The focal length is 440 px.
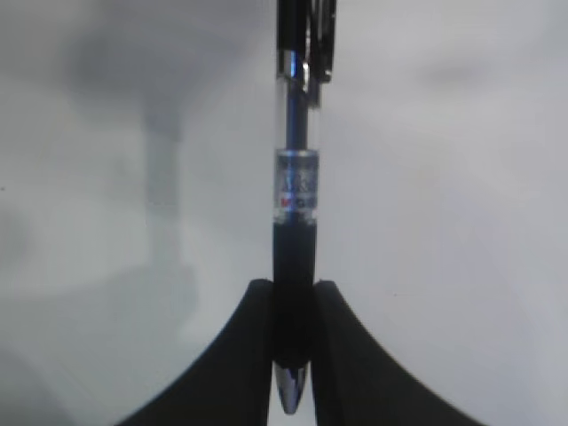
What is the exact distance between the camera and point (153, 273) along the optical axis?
200mm

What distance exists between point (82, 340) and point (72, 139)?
90 millimetres

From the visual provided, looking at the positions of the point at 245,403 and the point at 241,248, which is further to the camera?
the point at 241,248

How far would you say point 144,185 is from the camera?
0.20 meters

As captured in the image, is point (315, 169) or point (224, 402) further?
point (315, 169)

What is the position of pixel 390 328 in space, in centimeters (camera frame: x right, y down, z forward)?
(5.3, 6.5, 21.8)

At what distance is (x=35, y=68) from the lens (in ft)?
0.61

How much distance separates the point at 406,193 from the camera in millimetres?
213

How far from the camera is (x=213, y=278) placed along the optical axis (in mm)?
204

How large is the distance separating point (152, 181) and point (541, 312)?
206 millimetres

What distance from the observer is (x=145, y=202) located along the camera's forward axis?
0.20 metres

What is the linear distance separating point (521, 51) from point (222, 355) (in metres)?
0.21

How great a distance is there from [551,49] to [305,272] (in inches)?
7.50

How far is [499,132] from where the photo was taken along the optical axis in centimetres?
21.7

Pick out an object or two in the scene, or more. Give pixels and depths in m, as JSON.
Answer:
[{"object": "pen", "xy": [295, 222], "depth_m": 0.104}]

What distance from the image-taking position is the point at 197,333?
0.20 m

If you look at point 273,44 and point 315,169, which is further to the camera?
point 273,44

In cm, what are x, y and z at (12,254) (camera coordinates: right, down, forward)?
(-11.8, 2.4, 19.2)
